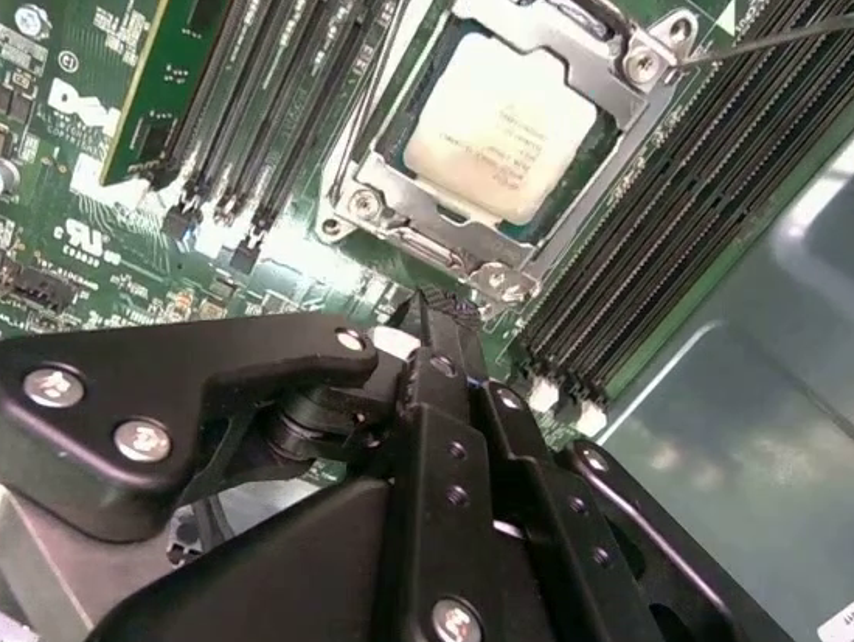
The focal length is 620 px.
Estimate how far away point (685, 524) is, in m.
0.175
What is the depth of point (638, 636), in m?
0.073
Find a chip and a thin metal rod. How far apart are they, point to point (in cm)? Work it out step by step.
Chip: pixel (500, 131), depth ~ 16.7 cm
Thin metal rod: pixel (839, 22), depth ~ 15.9 cm
Difference across the image ~ 9.1 cm
Depth difference = 16.7 - 15.9 = 0.8 cm
Straight-line distance = sqrt(difference across the image**2 + depth difference**2) = sqrt(9.1**2 + 0.8**2) = 9.1 cm
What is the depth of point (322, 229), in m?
0.187
